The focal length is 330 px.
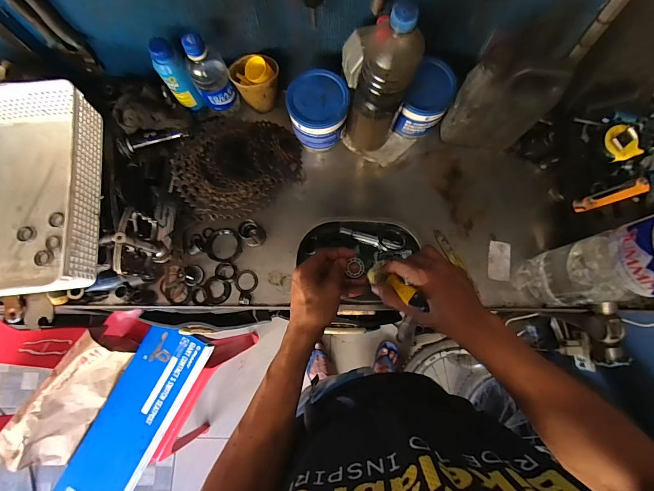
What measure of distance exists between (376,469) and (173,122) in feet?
1.944

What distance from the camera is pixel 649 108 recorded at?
22.32 inches

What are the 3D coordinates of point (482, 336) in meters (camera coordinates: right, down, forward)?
(0.187, 0.109, 0.400)

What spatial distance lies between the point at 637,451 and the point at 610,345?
248mm

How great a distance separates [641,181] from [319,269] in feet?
1.685

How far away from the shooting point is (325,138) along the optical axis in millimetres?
579

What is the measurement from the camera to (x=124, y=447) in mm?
844

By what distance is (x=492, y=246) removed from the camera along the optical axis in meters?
0.578

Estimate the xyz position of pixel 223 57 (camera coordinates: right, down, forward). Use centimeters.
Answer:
(-17.2, -31.2, 55.5)

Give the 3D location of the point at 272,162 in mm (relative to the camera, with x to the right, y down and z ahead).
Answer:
(-98, -150, 602)

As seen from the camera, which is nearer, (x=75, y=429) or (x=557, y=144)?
(x=557, y=144)

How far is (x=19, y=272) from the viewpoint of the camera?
545mm

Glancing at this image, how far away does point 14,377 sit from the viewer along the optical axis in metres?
1.381

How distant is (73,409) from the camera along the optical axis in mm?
834

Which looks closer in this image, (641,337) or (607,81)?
(607,81)

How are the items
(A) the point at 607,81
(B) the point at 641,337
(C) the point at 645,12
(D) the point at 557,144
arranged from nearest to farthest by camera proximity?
(C) the point at 645,12 → (A) the point at 607,81 → (D) the point at 557,144 → (B) the point at 641,337

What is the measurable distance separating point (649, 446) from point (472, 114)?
0.453m

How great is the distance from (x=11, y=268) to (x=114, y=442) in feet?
1.824

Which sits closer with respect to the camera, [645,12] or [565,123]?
[645,12]

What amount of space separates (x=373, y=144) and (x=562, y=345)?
0.966m

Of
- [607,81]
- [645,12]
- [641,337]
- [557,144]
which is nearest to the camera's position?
[645,12]

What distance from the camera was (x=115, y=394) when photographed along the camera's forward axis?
2.907 feet

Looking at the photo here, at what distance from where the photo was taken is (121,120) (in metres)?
0.607
